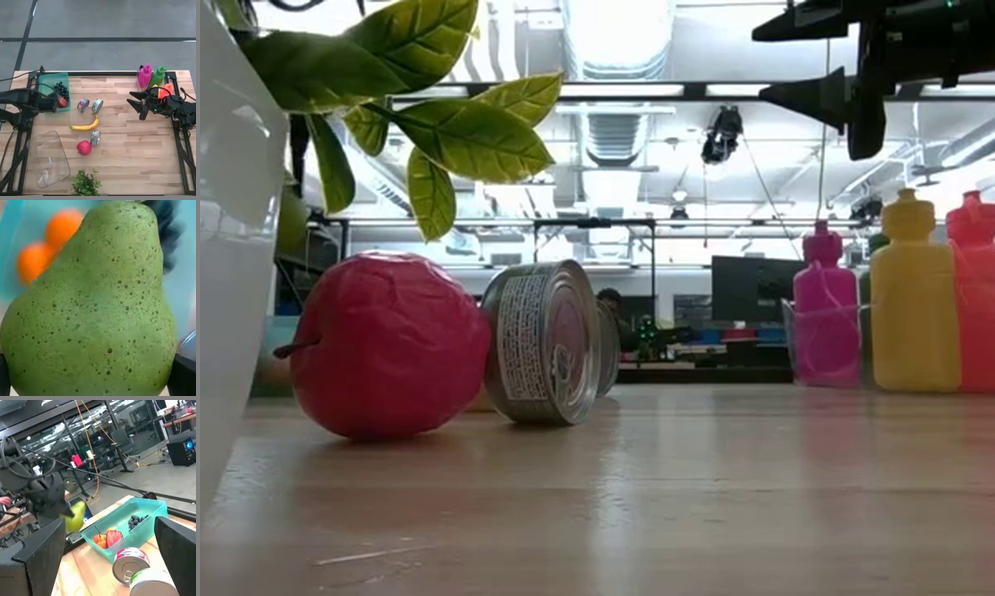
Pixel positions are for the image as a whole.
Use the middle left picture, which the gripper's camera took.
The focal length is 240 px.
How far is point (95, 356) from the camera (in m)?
0.083
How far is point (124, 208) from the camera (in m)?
0.086
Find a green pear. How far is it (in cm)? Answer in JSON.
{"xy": [90, 314], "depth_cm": 8.5}
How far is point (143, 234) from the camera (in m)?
0.085
